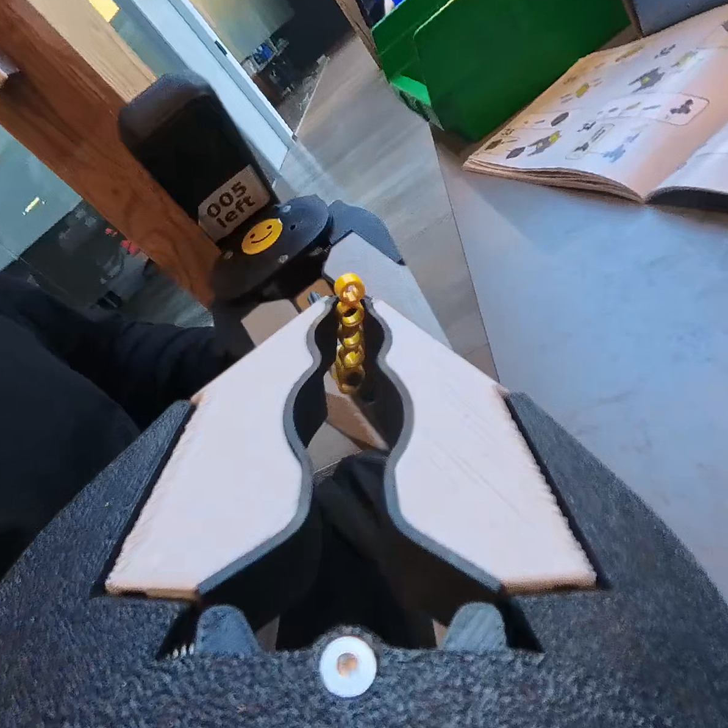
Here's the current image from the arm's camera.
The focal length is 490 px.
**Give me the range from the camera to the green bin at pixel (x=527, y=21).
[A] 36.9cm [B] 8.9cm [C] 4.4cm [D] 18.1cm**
A

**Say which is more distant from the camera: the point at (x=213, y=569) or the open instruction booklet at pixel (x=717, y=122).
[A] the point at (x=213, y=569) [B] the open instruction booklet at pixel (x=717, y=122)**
B

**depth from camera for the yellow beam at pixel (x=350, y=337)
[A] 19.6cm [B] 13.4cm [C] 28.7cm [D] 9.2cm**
B

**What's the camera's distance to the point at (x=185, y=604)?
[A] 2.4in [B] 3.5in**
A

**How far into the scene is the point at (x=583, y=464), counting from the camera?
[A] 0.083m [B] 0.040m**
A

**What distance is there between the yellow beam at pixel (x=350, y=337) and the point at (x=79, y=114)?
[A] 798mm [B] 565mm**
A

